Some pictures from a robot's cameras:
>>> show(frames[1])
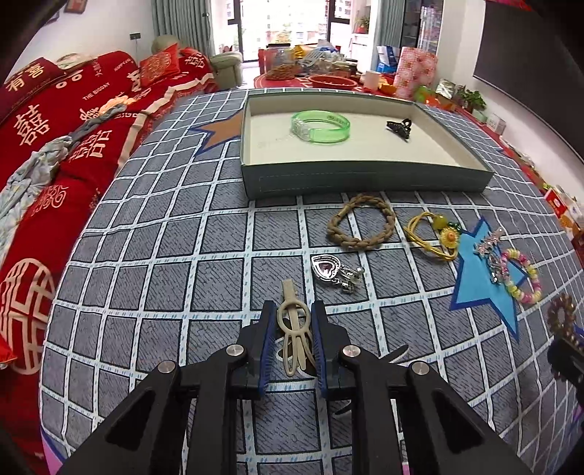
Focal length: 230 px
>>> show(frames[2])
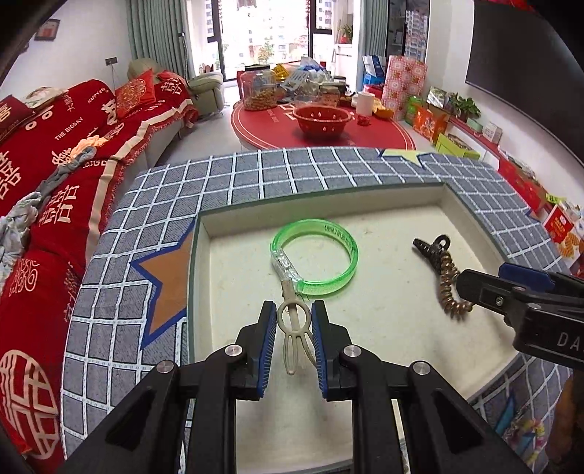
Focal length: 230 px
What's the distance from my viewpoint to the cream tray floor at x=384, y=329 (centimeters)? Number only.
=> 15.1
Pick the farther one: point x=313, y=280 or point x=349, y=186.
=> point x=349, y=186
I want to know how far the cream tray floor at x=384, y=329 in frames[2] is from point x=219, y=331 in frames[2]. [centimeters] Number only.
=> 12.5
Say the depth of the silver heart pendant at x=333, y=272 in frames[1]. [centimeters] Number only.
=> 14.2
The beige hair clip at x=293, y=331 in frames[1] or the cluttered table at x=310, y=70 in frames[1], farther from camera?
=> cluttered table
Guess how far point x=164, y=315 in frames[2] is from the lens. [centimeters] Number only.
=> 16.5
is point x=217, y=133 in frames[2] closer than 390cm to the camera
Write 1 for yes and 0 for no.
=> 1
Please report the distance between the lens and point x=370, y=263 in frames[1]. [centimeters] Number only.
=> 14.9
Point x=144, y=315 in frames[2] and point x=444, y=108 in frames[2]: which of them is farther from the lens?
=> point x=444, y=108 in frames[2]
